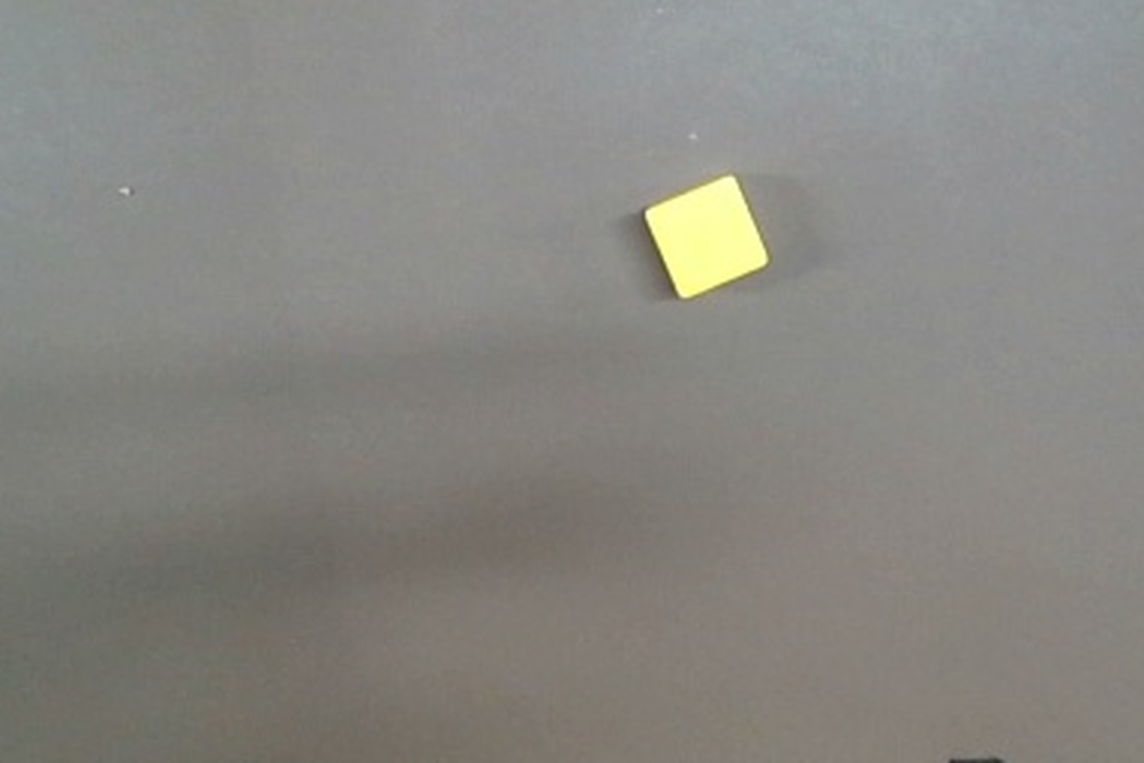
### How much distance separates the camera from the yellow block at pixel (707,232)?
611 millimeters.

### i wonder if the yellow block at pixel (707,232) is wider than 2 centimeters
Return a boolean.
True

